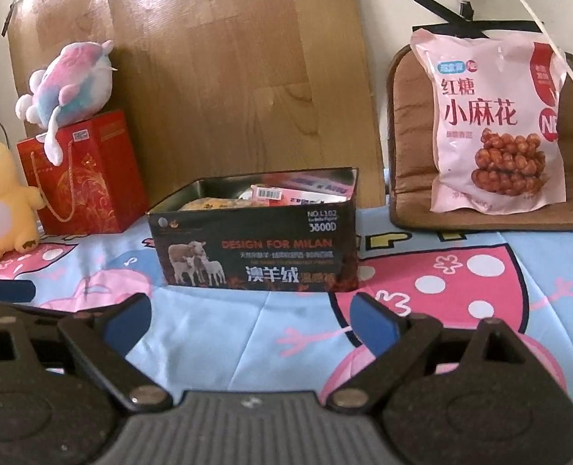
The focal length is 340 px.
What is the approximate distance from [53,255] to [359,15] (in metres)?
0.57

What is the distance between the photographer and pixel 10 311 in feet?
0.38

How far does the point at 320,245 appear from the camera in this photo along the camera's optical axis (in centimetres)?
27.8

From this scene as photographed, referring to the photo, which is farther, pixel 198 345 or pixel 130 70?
pixel 130 70

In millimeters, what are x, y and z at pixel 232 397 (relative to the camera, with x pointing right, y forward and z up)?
(-9, 57, -30)

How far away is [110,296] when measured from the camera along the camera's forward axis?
326mm

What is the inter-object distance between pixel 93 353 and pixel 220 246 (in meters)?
0.24

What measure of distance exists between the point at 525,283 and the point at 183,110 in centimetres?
51.4

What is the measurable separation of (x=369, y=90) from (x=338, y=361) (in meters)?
0.36

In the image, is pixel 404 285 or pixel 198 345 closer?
pixel 198 345

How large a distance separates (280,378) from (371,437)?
178mm

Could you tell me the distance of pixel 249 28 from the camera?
0.42 metres

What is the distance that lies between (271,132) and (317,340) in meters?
0.34

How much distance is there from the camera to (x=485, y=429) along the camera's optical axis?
45 millimetres

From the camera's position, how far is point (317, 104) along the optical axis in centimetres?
46.0

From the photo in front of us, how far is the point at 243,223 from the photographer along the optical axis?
28.6 centimetres

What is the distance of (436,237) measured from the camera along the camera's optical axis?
1.146 feet

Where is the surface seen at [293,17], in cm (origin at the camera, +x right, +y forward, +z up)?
(1.6, 39.8, 28.9)

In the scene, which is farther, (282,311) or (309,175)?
(309,175)

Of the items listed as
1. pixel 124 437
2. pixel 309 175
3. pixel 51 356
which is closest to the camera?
pixel 124 437

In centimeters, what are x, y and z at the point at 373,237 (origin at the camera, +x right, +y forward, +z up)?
(9.9, 38.1, -0.6)

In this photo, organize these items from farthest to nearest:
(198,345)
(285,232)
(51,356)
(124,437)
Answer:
(285,232) > (198,345) > (51,356) > (124,437)

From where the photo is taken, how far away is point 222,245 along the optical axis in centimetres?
30.0
